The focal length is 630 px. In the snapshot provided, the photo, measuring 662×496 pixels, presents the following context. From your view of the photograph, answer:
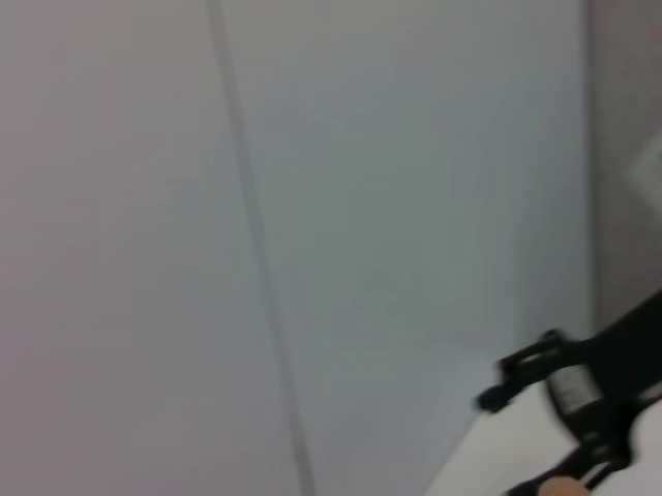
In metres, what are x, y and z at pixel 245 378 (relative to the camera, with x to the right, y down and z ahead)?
(-0.052, 0.084, 0.415)

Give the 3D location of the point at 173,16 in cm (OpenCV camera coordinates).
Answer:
(-8.4, -13.2, 35.5)

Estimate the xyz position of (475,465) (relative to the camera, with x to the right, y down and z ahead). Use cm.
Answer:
(15.1, 21.5, 63.4)

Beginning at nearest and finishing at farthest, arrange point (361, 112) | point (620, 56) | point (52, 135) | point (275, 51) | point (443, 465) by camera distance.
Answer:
point (52, 135) < point (275, 51) < point (361, 112) < point (443, 465) < point (620, 56)

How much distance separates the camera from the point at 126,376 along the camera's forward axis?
0.337 meters

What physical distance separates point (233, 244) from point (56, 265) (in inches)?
4.75

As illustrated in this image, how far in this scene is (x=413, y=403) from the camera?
61.9cm

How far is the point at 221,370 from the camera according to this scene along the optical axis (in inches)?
15.60

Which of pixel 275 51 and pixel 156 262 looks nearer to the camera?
pixel 156 262

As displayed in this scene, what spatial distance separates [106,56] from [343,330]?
0.280 m

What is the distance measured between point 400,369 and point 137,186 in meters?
0.343

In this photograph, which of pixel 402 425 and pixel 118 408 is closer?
pixel 118 408

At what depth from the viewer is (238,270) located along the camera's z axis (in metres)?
0.405

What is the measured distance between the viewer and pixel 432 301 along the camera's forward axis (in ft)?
2.126

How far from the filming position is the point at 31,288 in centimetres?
29.2

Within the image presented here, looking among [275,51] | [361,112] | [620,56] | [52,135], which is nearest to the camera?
[52,135]

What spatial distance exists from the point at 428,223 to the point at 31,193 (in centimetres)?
41.5

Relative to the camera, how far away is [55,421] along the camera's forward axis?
0.304 meters

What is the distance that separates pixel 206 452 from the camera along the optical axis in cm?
38.8

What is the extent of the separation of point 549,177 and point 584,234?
23.5cm

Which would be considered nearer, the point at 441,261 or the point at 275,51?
the point at 275,51

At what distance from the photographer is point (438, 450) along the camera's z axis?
66.7 cm

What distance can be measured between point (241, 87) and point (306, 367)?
0.207 meters
